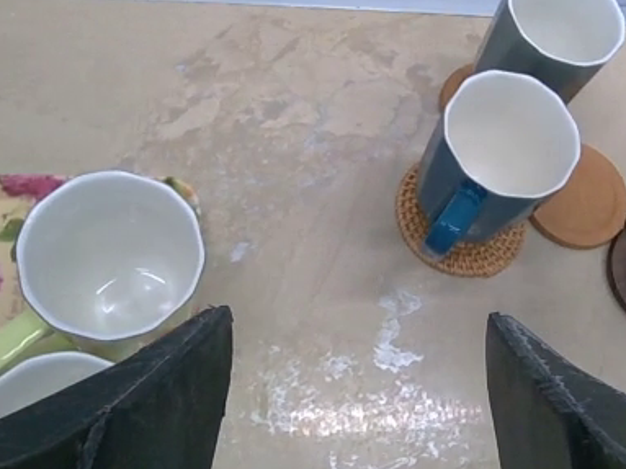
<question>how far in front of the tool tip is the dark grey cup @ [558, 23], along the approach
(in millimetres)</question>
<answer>approx. 314 millimetres</answer>
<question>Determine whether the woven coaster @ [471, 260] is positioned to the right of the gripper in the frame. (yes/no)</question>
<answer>yes</answer>
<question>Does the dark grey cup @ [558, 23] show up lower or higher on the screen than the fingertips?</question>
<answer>higher</answer>
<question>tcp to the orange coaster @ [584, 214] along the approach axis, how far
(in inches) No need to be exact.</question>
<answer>approx. 10 inches</answer>
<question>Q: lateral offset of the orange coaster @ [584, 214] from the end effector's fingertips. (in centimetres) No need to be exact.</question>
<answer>right by 16 centimetres</answer>
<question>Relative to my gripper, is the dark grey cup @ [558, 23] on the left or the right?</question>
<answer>right</answer>
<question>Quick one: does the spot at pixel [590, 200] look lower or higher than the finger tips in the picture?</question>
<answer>higher</answer>
